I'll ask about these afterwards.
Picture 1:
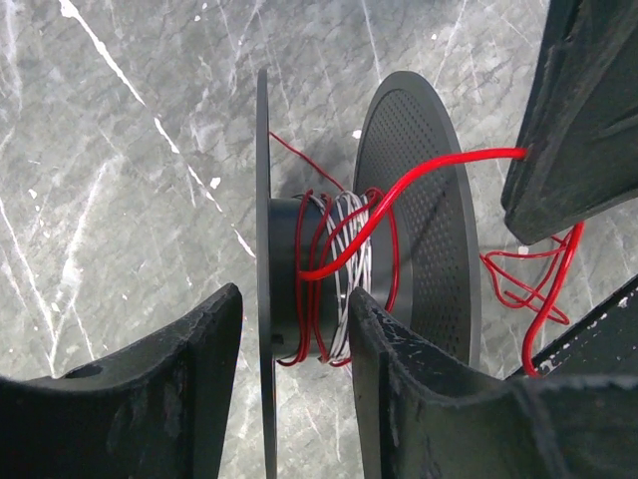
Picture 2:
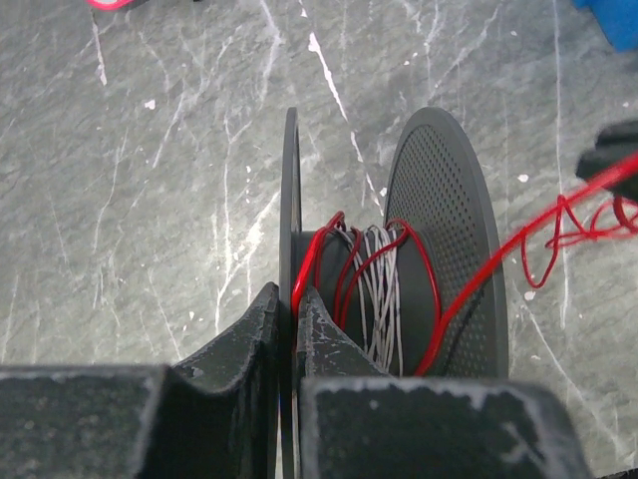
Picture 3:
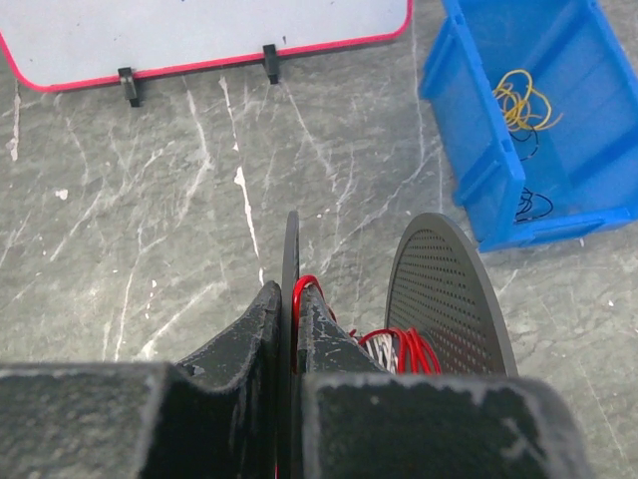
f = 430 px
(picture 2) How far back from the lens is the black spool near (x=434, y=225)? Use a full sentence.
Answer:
The z-distance from the camera to the black spool near (x=434, y=225) is 17.4 cm.
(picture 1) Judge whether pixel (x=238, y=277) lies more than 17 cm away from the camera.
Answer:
Yes.
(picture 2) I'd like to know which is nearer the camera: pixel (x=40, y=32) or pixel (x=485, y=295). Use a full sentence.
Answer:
In the depth comparison of pixel (x=40, y=32) and pixel (x=485, y=295), the closer one is pixel (x=485, y=295).
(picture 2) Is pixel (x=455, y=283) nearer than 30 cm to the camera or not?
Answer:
Yes.
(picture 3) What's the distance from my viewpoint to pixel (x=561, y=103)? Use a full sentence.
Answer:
Pixel (x=561, y=103) lies at roughly 47.4 cm from the camera.
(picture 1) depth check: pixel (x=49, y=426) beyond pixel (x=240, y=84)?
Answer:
No.
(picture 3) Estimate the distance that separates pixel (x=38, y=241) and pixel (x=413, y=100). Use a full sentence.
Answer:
Pixel (x=413, y=100) lies at a distance from pixel (x=38, y=241) of about 42.5 cm.
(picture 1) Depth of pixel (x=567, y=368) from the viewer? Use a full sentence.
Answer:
Measured from the camera, pixel (x=567, y=368) is 34.4 cm away.
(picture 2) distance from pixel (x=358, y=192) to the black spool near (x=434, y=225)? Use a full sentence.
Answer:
The segment joining pixel (x=358, y=192) and the black spool near (x=434, y=225) has a length of 21.0 cm.
